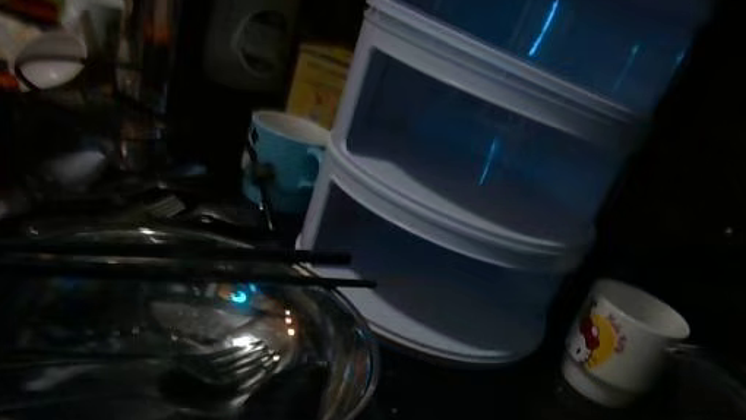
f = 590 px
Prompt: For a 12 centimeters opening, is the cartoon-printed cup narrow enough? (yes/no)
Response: yes

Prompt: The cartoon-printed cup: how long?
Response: 10 centimeters

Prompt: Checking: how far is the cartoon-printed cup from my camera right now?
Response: 45 centimeters

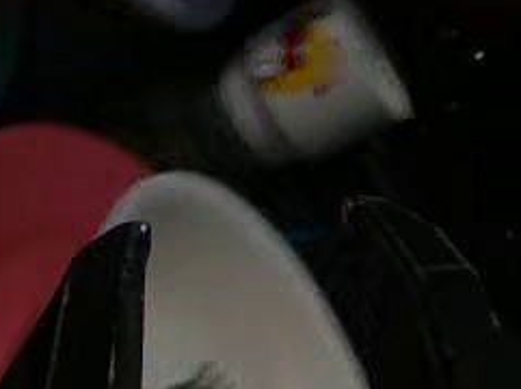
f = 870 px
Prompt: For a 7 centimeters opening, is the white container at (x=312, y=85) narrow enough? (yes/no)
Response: no

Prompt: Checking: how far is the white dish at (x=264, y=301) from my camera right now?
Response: 27 centimeters

